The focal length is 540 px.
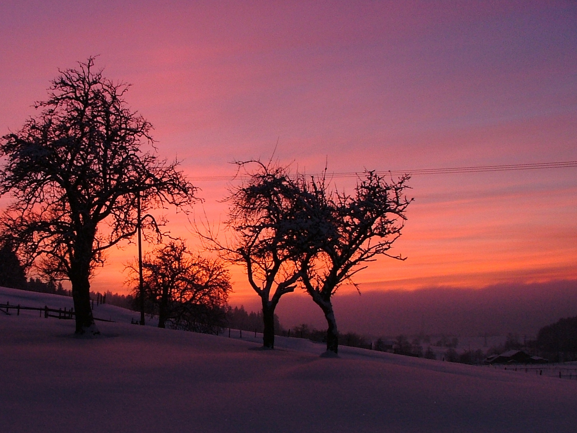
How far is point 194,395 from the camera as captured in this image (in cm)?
1390

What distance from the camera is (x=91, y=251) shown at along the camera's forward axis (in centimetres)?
2365

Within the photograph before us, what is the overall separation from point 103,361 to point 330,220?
10990 mm

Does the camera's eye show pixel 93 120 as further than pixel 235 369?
Yes

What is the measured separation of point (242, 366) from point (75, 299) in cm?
1004

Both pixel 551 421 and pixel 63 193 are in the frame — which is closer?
pixel 551 421

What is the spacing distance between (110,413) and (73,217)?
13399 mm

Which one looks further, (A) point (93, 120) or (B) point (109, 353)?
(A) point (93, 120)

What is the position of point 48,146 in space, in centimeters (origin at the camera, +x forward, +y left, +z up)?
(2313, 1039, 301)

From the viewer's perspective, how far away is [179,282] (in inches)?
1954

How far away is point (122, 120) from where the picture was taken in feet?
83.2

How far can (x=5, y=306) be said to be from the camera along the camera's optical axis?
39.8 m

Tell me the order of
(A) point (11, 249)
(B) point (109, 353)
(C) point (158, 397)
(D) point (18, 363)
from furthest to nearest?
(A) point (11, 249), (B) point (109, 353), (D) point (18, 363), (C) point (158, 397)

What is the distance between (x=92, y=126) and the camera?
956 inches

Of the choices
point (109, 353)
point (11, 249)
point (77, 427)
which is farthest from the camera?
point (11, 249)

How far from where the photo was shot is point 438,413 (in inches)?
497

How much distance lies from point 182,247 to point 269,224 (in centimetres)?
2793

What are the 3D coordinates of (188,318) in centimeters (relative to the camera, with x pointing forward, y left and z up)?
(4979, 933, -948)

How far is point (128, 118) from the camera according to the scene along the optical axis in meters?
25.5

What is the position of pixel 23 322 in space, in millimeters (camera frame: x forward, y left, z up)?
(27408, 13588, -5414)

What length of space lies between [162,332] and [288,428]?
703 inches

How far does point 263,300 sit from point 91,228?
859cm

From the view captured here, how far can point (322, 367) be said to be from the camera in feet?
58.1
